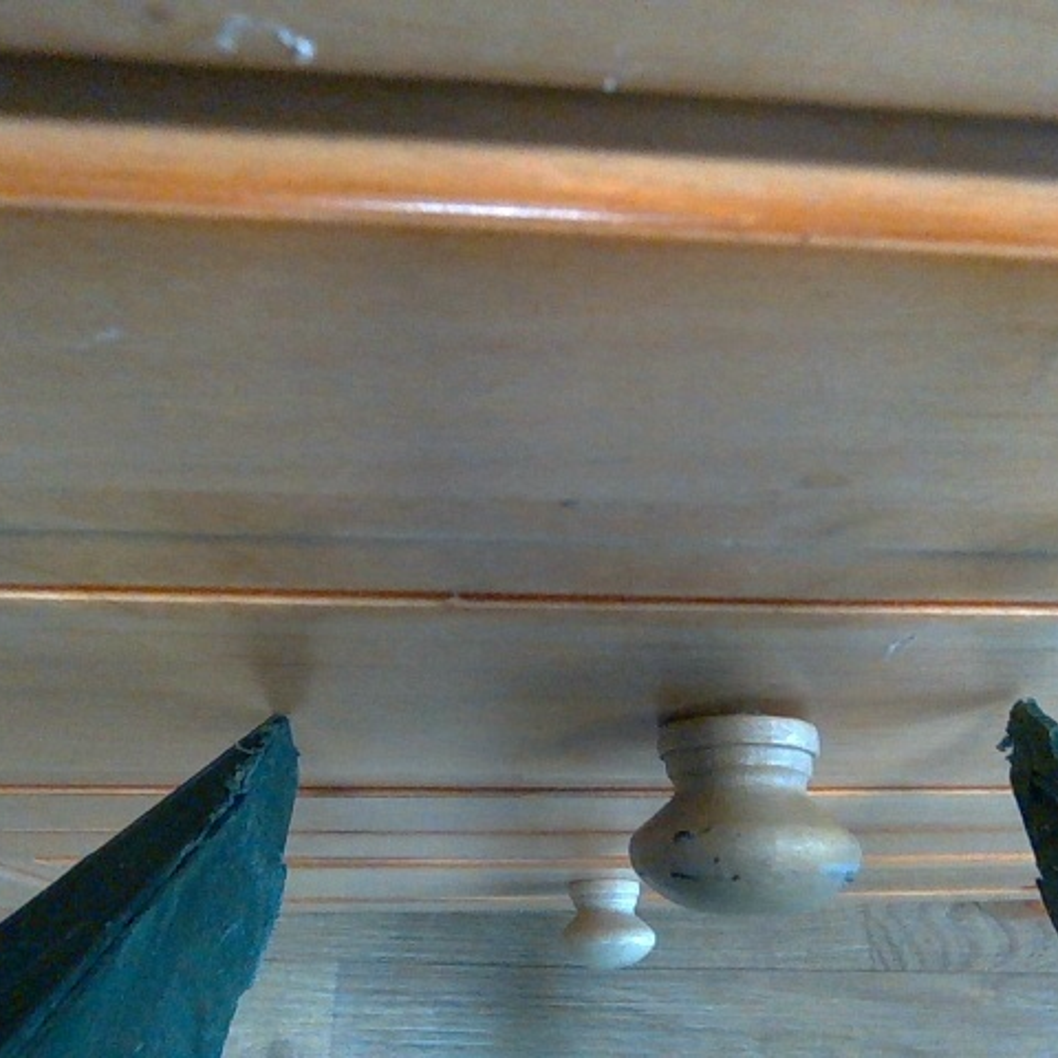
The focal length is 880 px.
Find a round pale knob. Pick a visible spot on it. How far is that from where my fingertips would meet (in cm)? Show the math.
Where the fingertips would meet: at (635, 737), depth ≈ 10.0 cm
Round pale knob: at (605, 937), depth ≈ 22.2 cm
Forward = object depth − fingertip depth = 22.2 − 10.0 = 12.2 cm
Right of the fingertips ≈ 0.2 cm
Down from the fingertips ≈ 7.9 cm
Total distance = √(forward² + right² + down²) = √(12.2² + 0.2² + 7.9²) = 14.5 cm
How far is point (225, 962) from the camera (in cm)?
8.2
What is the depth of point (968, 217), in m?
0.04
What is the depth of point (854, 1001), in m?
0.39
